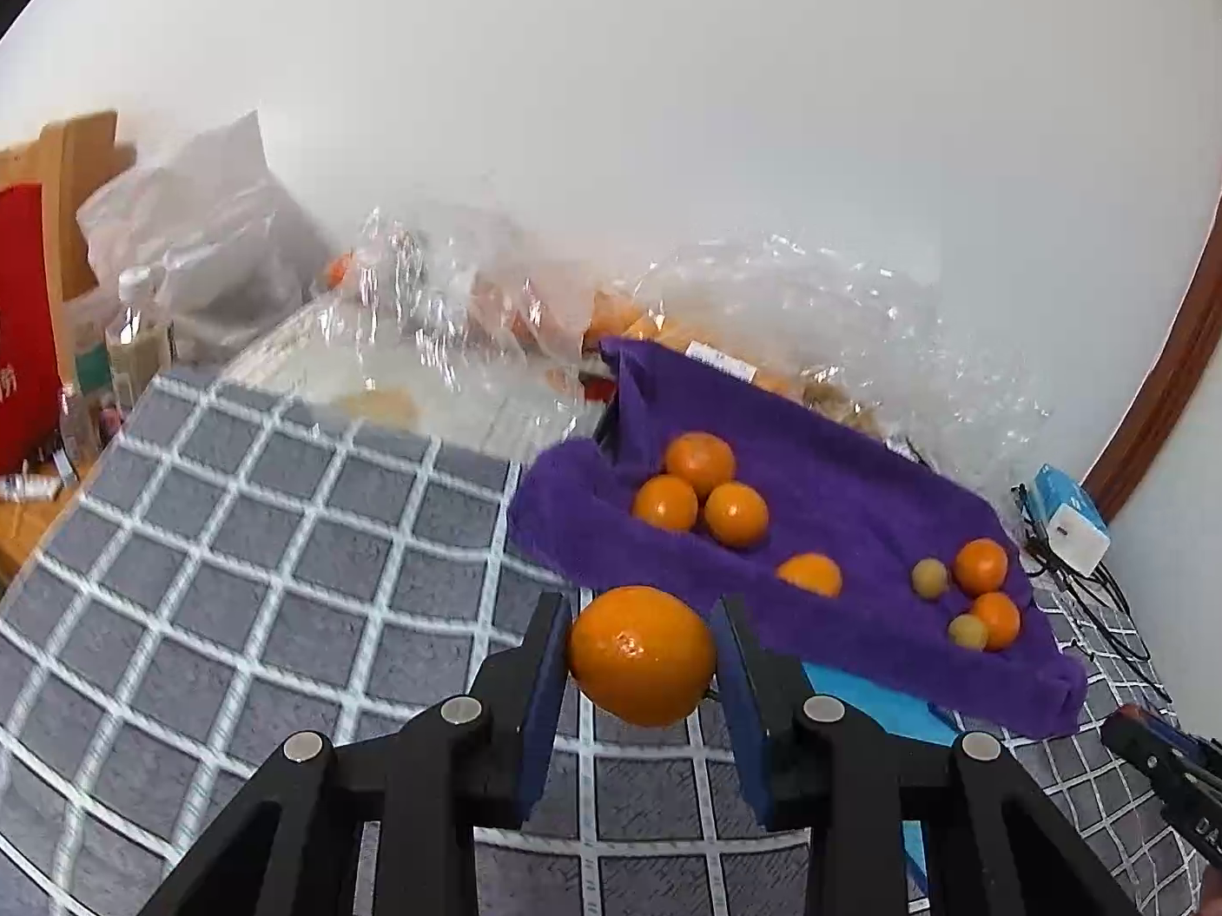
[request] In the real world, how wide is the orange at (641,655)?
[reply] 1.2 in
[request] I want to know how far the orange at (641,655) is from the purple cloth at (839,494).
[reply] 12.3 in
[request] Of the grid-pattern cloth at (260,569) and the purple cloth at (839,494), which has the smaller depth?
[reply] the grid-pattern cloth
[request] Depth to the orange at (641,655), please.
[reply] 3.9 in
